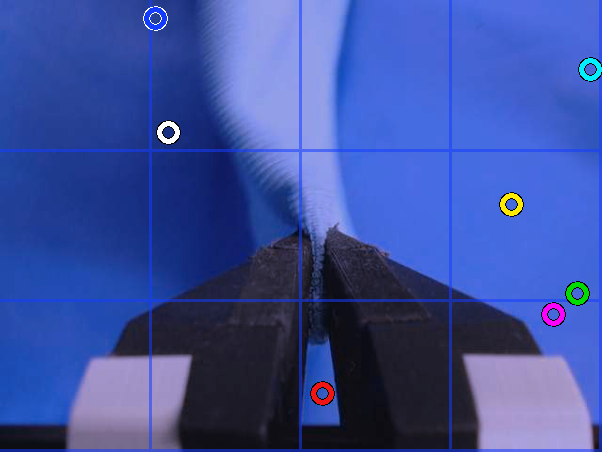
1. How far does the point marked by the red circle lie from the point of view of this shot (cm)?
30.7 cm
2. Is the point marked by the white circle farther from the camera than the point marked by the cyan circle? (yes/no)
no
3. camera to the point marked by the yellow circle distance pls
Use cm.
34.8 cm
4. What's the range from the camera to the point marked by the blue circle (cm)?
31.4 cm
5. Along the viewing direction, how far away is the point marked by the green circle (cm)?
34.5 cm
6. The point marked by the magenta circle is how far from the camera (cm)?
33.8 cm
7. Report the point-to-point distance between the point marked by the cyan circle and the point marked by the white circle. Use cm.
26.9 cm
